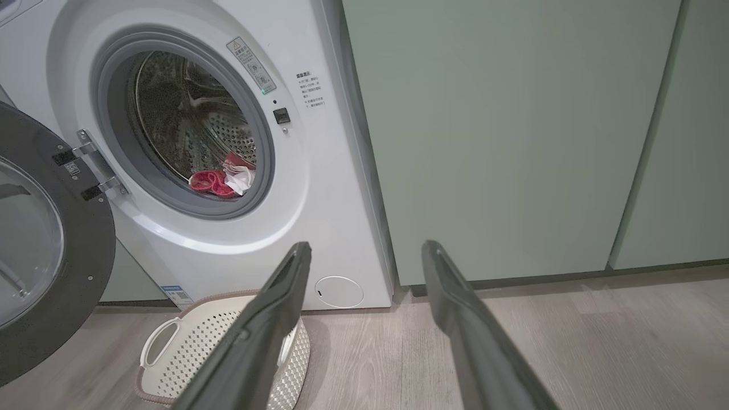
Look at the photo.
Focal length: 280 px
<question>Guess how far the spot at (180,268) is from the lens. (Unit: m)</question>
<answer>0.690 m.</answer>
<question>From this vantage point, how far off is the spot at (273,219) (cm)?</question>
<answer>58.3 cm.</answer>
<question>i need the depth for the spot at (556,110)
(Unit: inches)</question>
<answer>15.9 in.</answer>
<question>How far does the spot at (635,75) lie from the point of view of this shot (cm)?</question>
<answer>36.7 cm.</answer>
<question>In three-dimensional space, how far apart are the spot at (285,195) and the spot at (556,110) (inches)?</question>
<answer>18.7 in.</answer>
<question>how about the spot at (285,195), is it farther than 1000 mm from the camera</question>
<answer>No.</answer>
